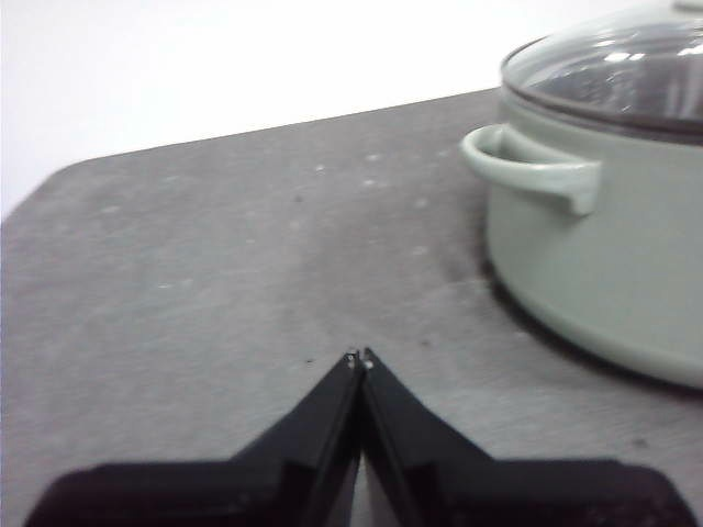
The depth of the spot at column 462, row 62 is 75 centimetres.
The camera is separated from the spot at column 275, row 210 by 50 centimetres.
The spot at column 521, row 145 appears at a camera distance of 25 centimetres.
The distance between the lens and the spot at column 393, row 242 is 42 centimetres.
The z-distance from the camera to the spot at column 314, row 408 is 10 centimetres.
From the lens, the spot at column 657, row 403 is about 25 centimetres away.
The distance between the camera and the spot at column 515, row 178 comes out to 22 centimetres.
